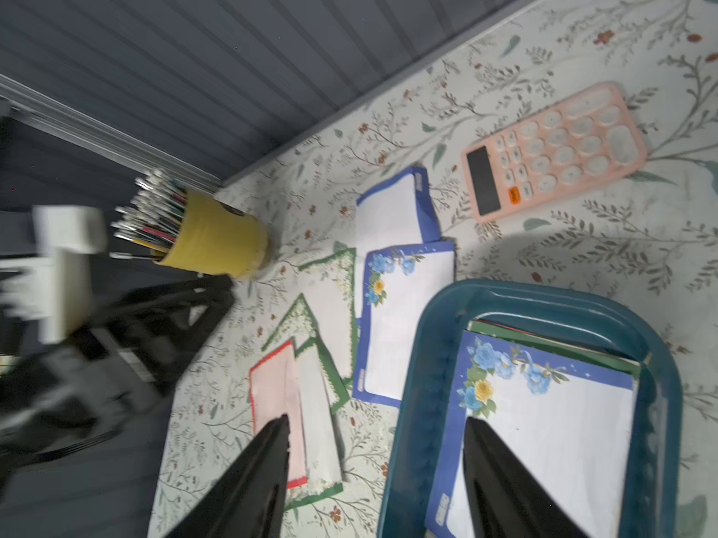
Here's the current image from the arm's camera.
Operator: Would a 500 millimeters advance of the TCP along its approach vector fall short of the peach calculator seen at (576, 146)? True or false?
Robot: false
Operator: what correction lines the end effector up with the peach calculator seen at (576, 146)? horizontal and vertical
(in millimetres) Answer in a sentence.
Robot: You'd go 172 millimeters right and 56 millimeters up.
